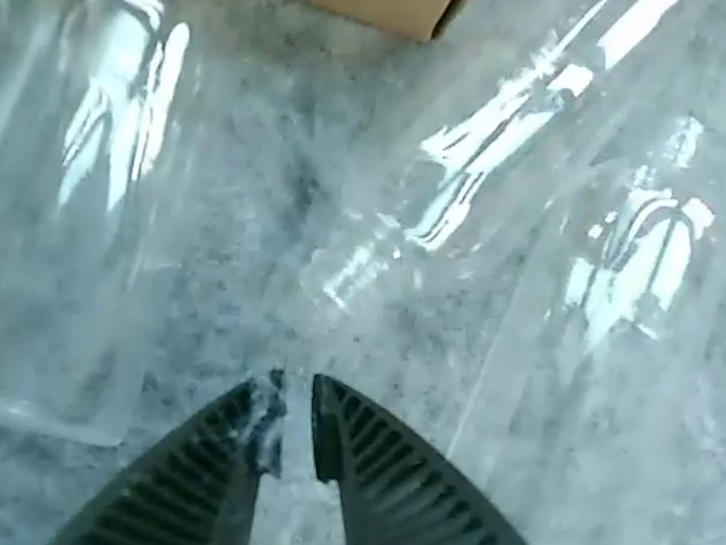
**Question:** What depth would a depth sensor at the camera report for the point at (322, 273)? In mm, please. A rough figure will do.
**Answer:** It's roughly 155 mm from the lens.

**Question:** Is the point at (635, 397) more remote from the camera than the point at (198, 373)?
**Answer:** yes

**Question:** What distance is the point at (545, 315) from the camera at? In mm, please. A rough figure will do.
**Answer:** Its depth is about 167 mm.

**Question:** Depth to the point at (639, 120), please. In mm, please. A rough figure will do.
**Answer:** Close to 190 mm.

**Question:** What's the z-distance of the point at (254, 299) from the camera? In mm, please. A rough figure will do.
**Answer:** Depth: 149 mm.

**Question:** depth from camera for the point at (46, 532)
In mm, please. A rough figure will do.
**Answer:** Approximately 128 mm.

